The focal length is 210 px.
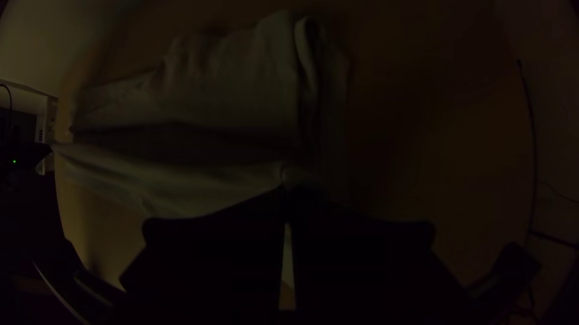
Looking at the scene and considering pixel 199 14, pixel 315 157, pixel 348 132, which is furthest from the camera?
pixel 199 14

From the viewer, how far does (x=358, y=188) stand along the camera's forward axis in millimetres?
181

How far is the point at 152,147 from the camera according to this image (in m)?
0.186

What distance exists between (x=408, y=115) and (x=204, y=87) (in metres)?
0.198

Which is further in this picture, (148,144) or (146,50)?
(146,50)

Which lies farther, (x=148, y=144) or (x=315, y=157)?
(x=148, y=144)

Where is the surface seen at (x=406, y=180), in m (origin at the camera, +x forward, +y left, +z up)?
(0.173, -0.113, -0.041)

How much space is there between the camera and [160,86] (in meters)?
0.197

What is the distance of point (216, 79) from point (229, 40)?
6.7cm

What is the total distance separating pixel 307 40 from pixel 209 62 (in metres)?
0.104

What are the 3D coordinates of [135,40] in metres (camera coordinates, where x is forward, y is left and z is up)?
(0.273, 0.282, 0.180)

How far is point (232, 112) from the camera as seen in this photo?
0.176 metres

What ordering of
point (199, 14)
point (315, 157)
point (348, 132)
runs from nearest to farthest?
point (315, 157) → point (348, 132) → point (199, 14)

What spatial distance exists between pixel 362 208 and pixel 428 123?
10.8 cm

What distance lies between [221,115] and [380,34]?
0.186 metres

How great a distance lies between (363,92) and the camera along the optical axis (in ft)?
0.620

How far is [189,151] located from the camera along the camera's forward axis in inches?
6.95

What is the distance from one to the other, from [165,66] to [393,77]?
26.3cm

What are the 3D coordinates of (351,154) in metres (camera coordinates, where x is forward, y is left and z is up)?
(0.181, -0.057, -0.015)

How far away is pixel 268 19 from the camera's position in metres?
0.183

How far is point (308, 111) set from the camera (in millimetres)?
161

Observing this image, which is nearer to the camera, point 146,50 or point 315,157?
point 315,157

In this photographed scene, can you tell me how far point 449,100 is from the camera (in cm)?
16.9
